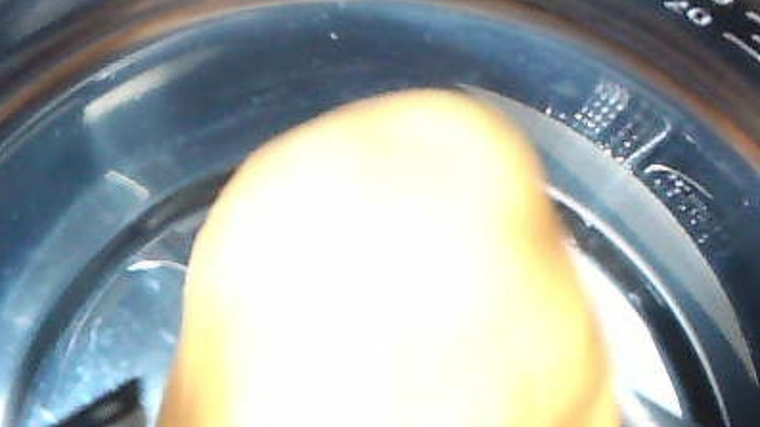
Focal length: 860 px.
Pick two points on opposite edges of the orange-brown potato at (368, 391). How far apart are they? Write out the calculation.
Real size ≈ 5.6 cm
Opposite edges: (165, 391), (617, 391)
Size in pixels = 617 − 165 = 452 px
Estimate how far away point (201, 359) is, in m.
0.098
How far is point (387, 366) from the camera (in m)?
0.091
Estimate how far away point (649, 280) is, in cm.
16.3
